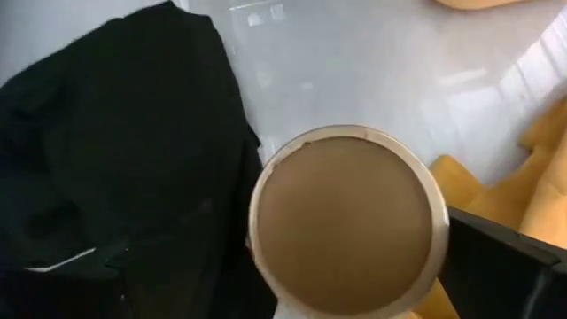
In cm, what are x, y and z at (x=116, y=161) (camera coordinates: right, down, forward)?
(-9.9, 0.1, 16.4)

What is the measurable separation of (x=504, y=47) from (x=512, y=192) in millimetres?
124

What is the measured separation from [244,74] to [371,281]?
18.1 cm

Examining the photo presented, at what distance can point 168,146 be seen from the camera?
16.9 cm

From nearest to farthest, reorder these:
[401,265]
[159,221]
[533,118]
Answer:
[401,265], [159,221], [533,118]

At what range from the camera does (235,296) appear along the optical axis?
164 millimetres

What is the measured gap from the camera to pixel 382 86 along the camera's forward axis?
216 mm

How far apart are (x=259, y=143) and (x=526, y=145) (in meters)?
0.186

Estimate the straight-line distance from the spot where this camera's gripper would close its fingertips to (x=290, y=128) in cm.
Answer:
10.8

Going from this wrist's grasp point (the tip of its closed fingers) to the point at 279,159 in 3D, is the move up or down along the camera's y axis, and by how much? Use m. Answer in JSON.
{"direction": "up", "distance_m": 0.019}

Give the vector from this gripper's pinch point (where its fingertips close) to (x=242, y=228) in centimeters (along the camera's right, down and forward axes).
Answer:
(-3.8, 2.2, 6.4)

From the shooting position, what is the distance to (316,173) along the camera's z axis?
0.086 meters

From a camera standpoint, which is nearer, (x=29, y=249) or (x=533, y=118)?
(x=29, y=249)

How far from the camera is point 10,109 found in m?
0.182

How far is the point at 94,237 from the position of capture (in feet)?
0.559

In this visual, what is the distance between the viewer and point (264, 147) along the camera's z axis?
0.672 feet

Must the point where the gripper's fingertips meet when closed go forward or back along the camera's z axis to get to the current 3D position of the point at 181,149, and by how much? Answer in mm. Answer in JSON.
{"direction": "forward", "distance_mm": 61}

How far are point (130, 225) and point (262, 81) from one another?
133mm

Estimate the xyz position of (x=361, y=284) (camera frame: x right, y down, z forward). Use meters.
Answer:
(0.021, 0.035, 0.082)

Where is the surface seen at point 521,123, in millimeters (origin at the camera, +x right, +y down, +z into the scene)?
(169, -27, 206)

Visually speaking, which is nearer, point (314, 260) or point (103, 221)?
point (314, 260)

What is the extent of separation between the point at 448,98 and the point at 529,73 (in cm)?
6.7

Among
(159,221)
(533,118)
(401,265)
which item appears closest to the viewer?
(401,265)

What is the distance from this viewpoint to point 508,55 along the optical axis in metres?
0.221

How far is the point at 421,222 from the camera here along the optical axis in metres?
0.082

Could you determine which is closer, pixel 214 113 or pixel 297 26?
pixel 214 113

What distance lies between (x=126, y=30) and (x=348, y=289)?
0.603 feet
